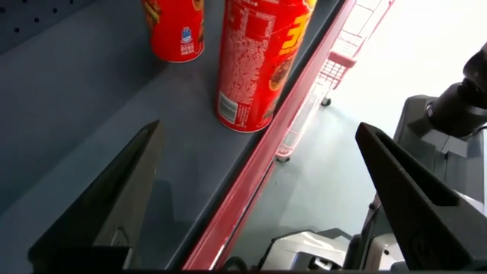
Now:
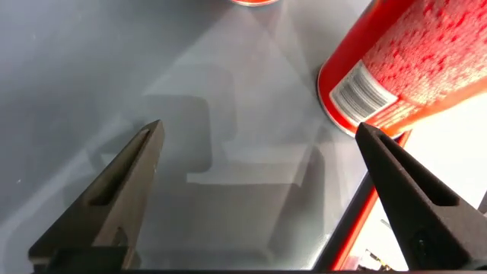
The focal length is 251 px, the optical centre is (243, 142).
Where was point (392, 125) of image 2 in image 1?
[247, 120]
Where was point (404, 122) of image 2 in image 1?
[251, 117]
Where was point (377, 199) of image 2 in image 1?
[250, 163]
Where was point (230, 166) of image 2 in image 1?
[165, 152]
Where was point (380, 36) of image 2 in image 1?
[220, 77]
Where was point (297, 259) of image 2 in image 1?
[203, 195]
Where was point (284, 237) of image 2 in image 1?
[196, 184]
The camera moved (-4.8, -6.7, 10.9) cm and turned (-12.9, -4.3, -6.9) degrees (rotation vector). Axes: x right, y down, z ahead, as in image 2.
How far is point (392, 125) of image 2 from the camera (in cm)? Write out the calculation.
Match in image 1: (247, 120)
Lens distortion: small
Without the rotation = (247, 120) rotated by (12.9, 4.3, 6.9) degrees = (273, 63)
Shift in x = 273 − 392 = -119 px
Pixels from centre = 273 − 243 = 30 px
Depth = (focal length × move right − pixels from centre × move ahead) / shift = (251 × (-4.8) − 30 × 10.9) / (-119) = (-1204.8 − 327) / (-119) = -1531.8 / (-119) = 12.9 cm
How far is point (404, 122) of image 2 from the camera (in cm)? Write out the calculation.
Match in image 1: (251, 117)
Lens distortion: small
Without the rotation = (251, 117) rotated by (12.9, 4.3, 6.9) degrees = (277, 60)
Shift in x = 277 − 404 = -127 px
Pixels from centre = 277 − 243 = 34 px
Depth = (focal length × move right − pixels from centre × move ahead) / shift = (251 × (-4.8) − 34 × 10.9) / (-127) = (-1204.8 − 370.6) / (-127) = -1575.4 / (-127) = 12.4 cm
